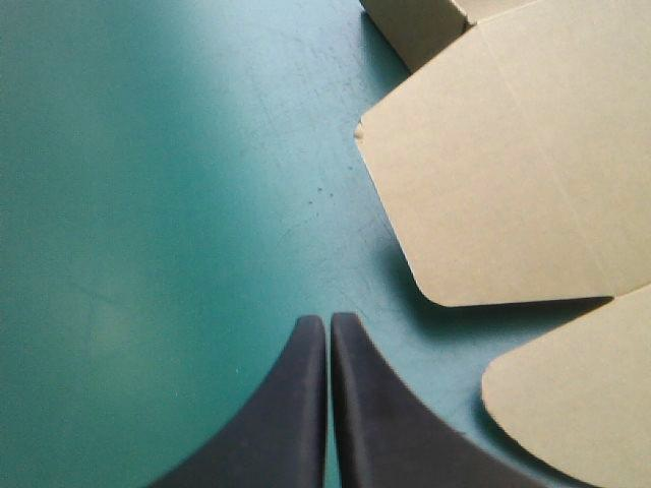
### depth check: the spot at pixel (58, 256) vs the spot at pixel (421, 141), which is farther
the spot at pixel (58, 256)

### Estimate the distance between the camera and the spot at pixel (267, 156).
41.2 cm

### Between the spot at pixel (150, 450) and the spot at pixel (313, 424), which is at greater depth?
the spot at pixel (150, 450)

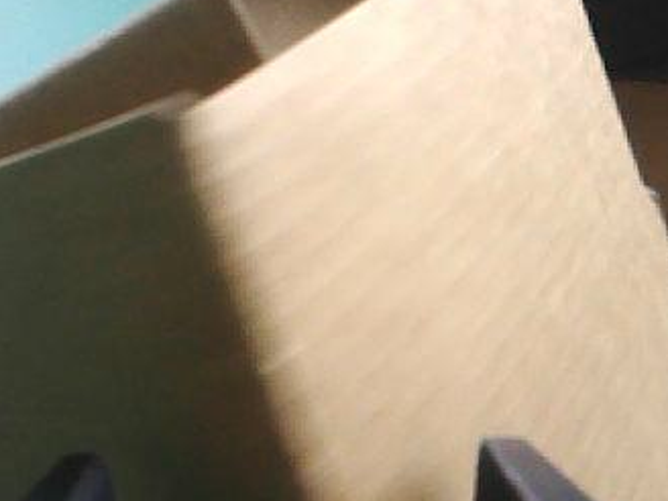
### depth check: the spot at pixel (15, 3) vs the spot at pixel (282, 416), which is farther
the spot at pixel (15, 3)

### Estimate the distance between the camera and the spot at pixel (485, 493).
11.1 cm

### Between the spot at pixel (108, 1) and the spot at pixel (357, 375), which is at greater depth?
the spot at pixel (108, 1)

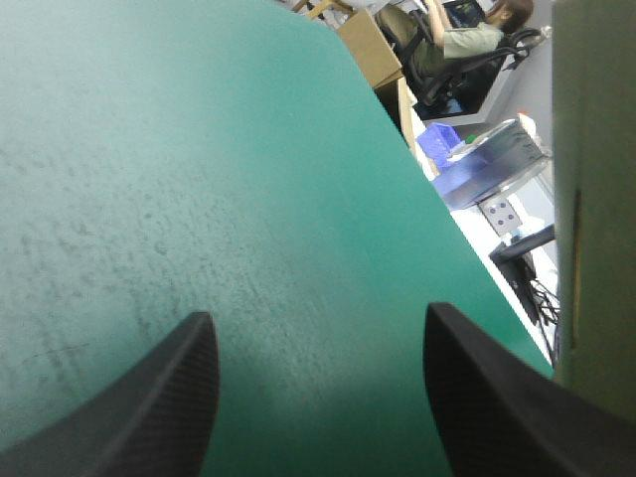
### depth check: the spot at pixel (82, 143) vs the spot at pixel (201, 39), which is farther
the spot at pixel (201, 39)

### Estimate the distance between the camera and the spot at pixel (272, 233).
42.6 cm

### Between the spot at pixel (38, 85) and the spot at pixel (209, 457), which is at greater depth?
the spot at pixel (38, 85)

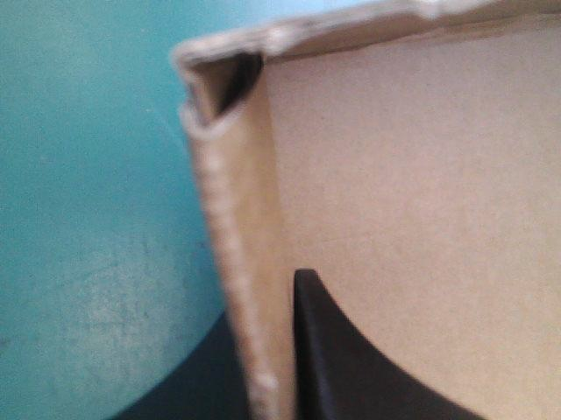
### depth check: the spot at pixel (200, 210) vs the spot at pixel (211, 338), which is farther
the spot at pixel (200, 210)

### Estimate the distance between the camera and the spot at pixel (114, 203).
22.6 cm

